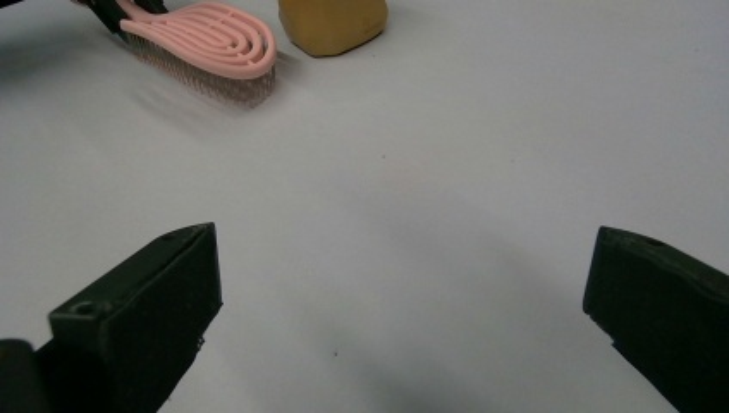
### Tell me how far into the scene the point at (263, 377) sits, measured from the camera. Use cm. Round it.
Its depth is about 14 cm.

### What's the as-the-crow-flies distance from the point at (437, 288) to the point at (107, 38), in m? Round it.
About 0.41 m, straight-line.

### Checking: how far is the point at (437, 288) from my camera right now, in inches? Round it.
Roughly 6 in from the viewpoint.

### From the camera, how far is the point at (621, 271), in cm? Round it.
8 cm from the camera.

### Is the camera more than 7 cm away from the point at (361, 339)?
Yes.

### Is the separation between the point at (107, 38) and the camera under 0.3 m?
No.

